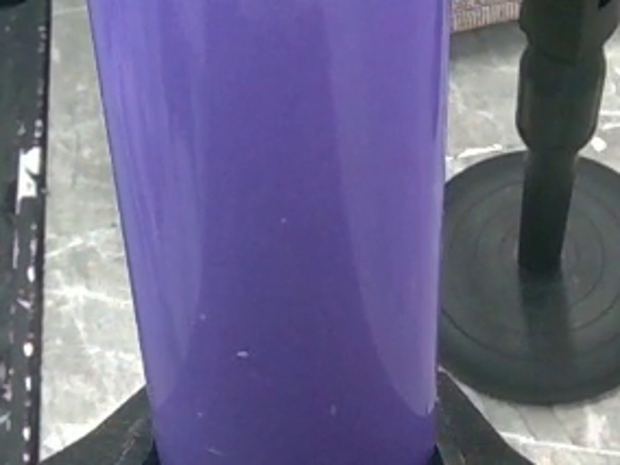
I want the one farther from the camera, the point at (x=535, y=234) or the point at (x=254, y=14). The point at (x=535, y=234) is further.
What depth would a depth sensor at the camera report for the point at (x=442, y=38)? Estimated at 85mm.
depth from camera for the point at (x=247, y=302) 87mm or so.
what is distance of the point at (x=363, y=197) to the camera Maybe 85mm.
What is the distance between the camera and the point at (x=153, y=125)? About 83mm.
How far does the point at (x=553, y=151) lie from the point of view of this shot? About 303mm from the camera.
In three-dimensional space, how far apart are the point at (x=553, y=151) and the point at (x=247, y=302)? Straight line: 234mm.
